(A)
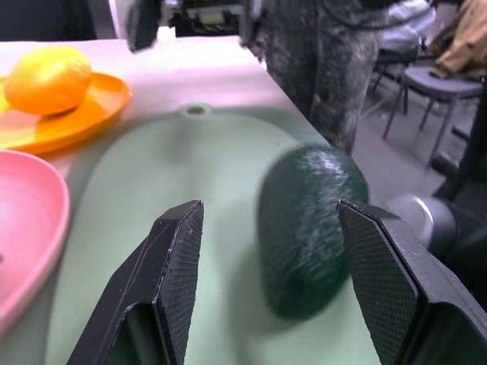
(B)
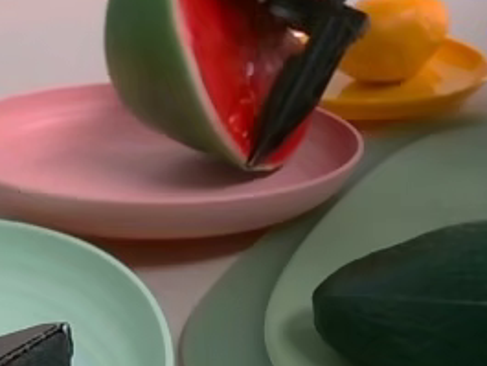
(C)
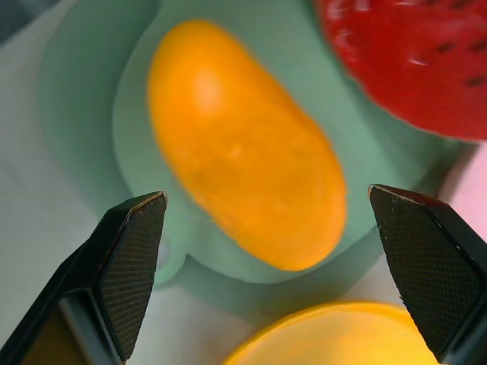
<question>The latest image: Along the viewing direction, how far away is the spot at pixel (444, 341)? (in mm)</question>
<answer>About 66 millimetres</answer>
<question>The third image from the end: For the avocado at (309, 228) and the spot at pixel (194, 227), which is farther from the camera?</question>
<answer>The avocado at (309, 228)</answer>
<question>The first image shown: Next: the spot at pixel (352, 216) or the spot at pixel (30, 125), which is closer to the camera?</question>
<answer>The spot at pixel (352, 216)</answer>
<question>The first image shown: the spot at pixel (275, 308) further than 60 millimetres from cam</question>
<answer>Yes</answer>
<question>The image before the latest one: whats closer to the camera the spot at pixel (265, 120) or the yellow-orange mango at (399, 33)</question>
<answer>The spot at pixel (265, 120)</answer>
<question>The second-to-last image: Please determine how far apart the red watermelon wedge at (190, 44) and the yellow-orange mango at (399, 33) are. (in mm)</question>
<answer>About 224 millimetres</answer>
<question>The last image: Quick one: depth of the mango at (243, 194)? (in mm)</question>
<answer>About 112 millimetres</answer>
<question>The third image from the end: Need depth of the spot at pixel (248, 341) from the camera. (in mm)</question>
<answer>About 125 millimetres</answer>
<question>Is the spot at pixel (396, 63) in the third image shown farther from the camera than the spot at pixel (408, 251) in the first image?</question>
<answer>Yes</answer>
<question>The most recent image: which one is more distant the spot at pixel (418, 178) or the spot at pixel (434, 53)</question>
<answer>The spot at pixel (418, 178)</answer>
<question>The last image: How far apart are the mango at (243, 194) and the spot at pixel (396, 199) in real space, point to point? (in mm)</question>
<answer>About 51 millimetres</answer>
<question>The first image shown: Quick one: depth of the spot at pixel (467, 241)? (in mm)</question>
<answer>About 303 millimetres</answer>
